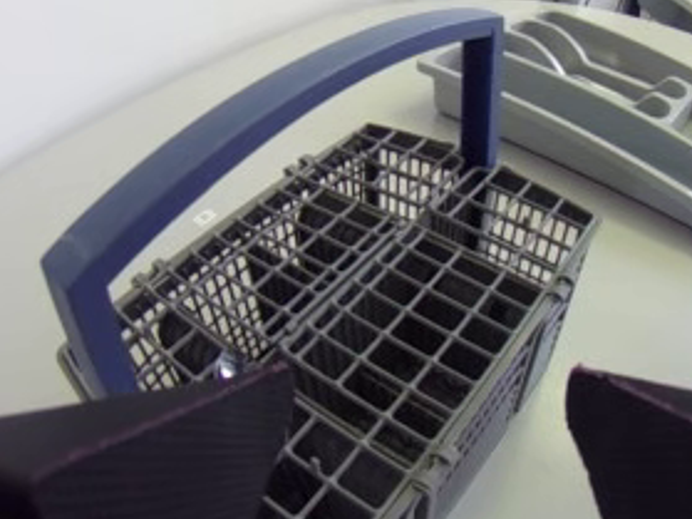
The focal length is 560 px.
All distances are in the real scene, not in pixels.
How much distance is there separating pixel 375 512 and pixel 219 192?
0.37m

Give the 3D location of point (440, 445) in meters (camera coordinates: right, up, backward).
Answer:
(0.029, -0.061, -0.174)

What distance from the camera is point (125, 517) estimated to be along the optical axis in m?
0.06

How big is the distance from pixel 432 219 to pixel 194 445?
0.659 ft

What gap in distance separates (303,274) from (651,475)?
184 mm

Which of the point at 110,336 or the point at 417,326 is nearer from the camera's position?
the point at 110,336

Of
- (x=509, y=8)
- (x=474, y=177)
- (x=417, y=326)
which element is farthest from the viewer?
(x=509, y=8)

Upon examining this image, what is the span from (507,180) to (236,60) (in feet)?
1.69

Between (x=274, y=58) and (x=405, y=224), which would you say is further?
(x=274, y=58)

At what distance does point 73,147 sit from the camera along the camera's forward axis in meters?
0.56

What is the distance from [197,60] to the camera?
2.289 ft

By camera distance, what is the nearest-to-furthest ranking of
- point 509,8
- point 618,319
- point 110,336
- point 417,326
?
point 110,336 < point 417,326 < point 618,319 < point 509,8

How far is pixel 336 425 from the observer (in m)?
0.18

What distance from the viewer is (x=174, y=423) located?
0.230 feet

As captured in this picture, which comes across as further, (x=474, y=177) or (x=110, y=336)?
(x=474, y=177)

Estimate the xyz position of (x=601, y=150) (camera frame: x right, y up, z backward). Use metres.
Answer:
(0.213, 0.092, -0.431)

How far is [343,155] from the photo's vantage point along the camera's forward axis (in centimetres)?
29.9

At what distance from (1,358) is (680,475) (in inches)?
16.82

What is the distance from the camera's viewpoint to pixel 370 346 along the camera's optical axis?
0.20m

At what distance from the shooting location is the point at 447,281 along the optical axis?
0.758 feet

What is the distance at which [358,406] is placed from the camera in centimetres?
19.2

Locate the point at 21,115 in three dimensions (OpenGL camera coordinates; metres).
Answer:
(-0.375, 0.156, -0.549)

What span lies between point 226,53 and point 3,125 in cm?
32.5
